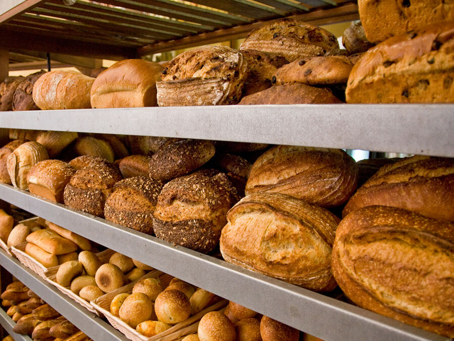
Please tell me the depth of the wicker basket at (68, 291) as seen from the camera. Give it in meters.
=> 1.862
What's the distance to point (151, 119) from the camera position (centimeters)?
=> 147.4
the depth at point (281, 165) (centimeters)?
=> 148.2
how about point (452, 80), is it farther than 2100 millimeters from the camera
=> no
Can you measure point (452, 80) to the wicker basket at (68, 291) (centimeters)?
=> 140.3
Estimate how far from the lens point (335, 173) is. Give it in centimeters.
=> 140.8
